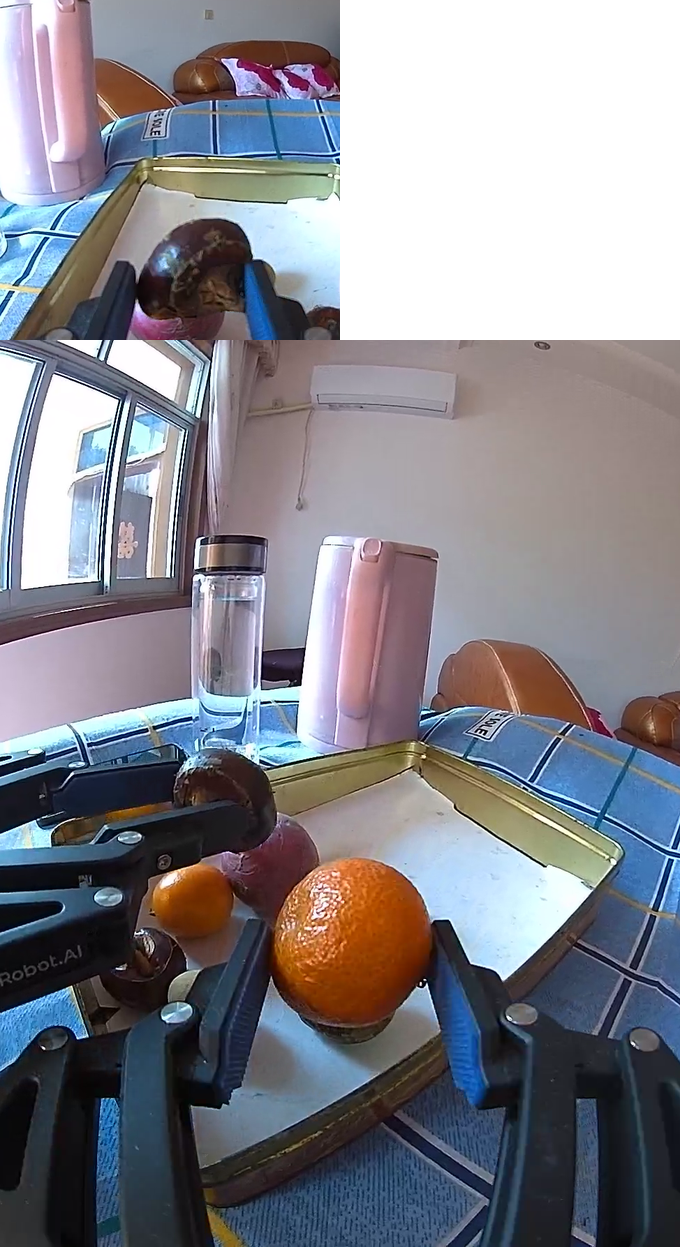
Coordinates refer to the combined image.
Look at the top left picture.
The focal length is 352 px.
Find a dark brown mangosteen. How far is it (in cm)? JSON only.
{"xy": [193, 261], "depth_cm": 11.0}
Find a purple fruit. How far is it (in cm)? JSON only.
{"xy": [176, 329], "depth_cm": 15.6}
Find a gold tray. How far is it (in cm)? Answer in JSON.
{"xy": [107, 215], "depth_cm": 25.7}
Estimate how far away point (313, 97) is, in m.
2.630
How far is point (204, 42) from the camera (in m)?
2.860
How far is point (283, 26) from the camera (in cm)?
330.5
